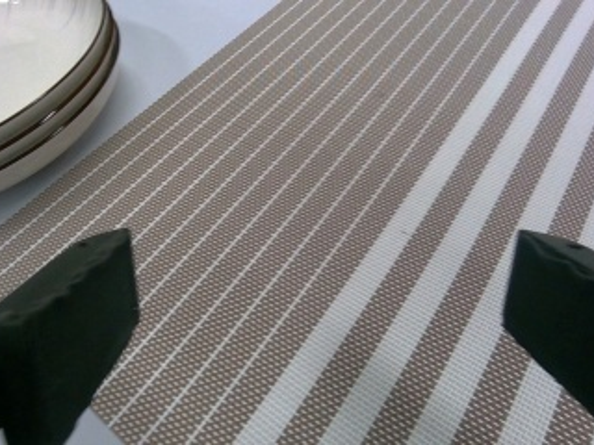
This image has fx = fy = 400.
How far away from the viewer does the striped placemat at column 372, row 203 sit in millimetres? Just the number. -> 182
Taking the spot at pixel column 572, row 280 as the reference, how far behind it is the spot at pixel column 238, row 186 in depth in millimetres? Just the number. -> 119
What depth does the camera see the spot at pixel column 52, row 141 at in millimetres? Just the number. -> 175
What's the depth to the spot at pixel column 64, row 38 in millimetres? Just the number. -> 242
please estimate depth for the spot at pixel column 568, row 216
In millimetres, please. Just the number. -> 173
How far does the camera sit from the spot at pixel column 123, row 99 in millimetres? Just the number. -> 233
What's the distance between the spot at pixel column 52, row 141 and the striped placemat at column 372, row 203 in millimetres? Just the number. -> 145
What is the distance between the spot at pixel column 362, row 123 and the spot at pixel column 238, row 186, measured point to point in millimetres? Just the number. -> 73
